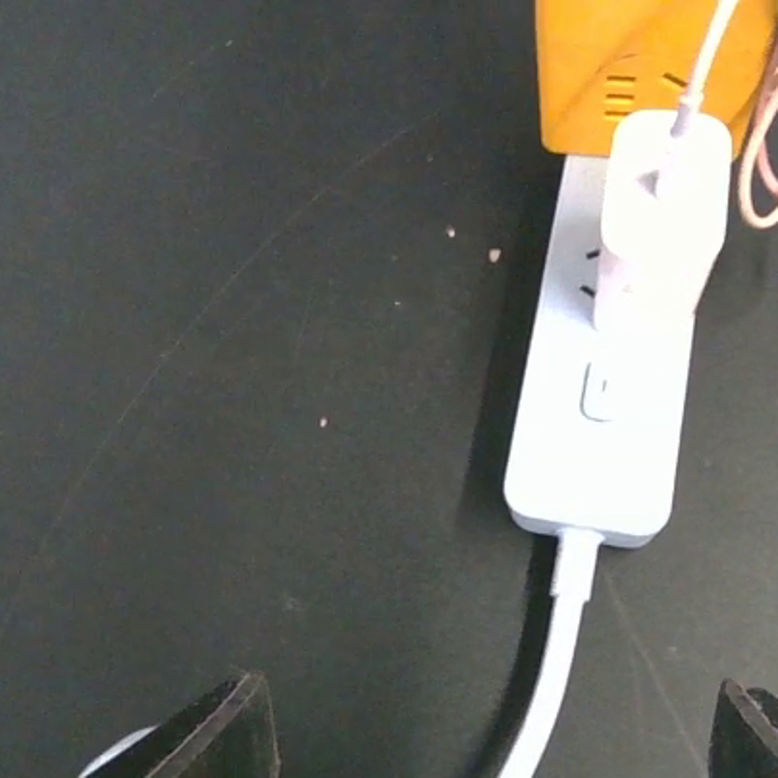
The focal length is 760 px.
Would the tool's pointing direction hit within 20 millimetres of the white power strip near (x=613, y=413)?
No
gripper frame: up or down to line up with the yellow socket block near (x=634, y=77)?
Up
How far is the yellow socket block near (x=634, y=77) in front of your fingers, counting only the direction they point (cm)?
16 centimetres
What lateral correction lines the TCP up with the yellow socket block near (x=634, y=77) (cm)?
Right: 4 centimetres
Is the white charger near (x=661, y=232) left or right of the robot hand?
Right
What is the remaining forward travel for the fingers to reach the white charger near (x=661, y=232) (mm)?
108 millimetres
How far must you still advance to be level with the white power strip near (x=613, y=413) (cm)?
12 centimetres
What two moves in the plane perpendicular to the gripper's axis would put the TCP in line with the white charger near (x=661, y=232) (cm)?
Right: 4 centimetres, up: 5 centimetres
